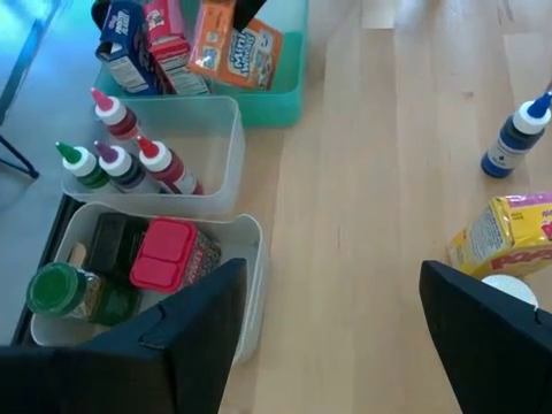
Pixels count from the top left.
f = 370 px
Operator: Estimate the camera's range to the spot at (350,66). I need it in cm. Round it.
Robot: Depth: 50cm.
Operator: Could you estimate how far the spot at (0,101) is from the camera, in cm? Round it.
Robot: Looks like 185cm.
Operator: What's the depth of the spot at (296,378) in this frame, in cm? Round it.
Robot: The camera is 36cm from the spot at (296,378).
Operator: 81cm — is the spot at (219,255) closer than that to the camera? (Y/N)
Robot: Y
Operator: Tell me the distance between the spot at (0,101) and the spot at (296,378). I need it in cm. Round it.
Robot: ~211cm
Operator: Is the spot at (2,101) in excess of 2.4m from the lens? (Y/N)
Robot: N
